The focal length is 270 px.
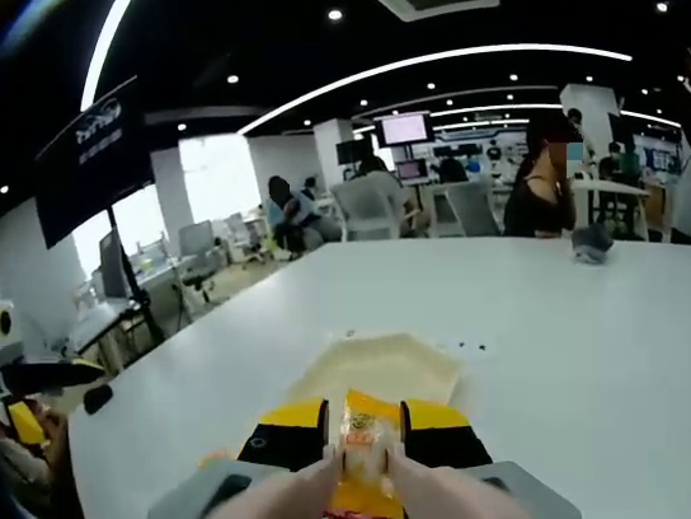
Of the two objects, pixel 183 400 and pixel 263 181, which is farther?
pixel 263 181

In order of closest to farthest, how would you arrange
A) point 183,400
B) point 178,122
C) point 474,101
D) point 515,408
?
point 515,408 → point 183,400 → point 178,122 → point 474,101

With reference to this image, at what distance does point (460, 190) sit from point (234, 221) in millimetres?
4054

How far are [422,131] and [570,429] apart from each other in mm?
2829

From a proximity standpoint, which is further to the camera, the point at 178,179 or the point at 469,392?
the point at 178,179

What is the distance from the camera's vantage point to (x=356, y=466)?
0.293ft

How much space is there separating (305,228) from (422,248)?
1963 mm

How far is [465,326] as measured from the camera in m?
0.412

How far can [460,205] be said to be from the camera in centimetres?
99.7

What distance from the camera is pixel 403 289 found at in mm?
599

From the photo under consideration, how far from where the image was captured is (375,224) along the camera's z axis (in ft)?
6.204

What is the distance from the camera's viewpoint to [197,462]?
0.235 metres

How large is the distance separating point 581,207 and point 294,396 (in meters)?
2.741

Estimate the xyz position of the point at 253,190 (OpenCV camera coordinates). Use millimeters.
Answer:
(-1931, -1455, 5272)

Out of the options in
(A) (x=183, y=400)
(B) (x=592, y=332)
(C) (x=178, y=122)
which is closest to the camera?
(B) (x=592, y=332)

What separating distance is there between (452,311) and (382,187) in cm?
143.8

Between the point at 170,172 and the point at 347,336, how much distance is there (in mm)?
5068

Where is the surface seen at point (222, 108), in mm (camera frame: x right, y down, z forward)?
(-2050, -2492, 3598)

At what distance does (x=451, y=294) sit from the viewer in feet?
1.719

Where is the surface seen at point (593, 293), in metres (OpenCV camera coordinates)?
(0.496, 0.059, 0.364)

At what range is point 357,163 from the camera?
3730mm

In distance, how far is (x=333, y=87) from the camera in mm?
3577
